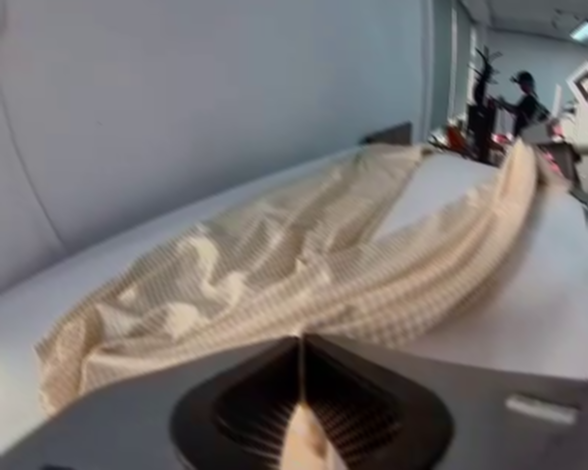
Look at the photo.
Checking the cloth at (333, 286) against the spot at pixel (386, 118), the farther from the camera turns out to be the spot at pixel (386, 118).
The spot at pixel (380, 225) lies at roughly thirty centimetres from the camera.
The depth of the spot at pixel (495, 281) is eighteen centimetres.
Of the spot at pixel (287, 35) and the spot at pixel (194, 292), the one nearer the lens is the spot at pixel (194, 292).
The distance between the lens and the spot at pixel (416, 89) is one hundred nineteen centimetres.
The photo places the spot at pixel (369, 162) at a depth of fifty-one centimetres.
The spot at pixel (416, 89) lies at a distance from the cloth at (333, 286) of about one hundred fifty-six centimetres.
